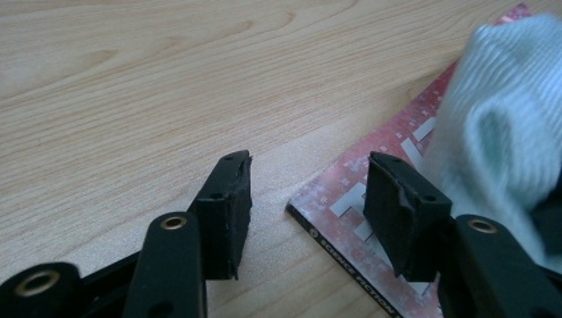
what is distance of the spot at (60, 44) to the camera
I'd say 14.6 centimetres.
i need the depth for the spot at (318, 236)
It's about 10.2 centimetres away.
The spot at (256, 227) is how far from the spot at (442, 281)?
I get 5.9 centimetres.
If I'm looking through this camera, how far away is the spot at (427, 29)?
21.3 centimetres from the camera.
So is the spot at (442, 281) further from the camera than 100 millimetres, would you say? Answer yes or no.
no
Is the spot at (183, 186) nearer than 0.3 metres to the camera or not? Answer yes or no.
yes
